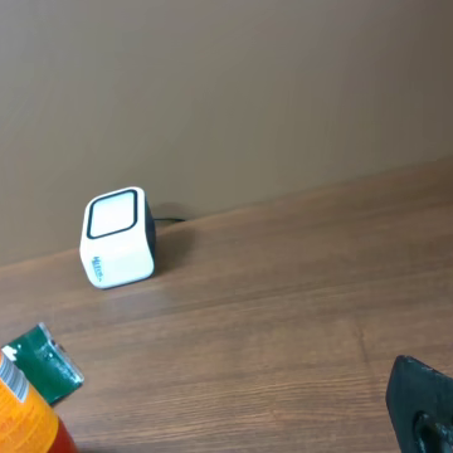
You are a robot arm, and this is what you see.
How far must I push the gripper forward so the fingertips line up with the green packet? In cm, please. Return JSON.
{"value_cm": 27.0}
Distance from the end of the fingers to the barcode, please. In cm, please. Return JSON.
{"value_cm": 19.0}
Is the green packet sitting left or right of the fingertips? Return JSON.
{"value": "left"}
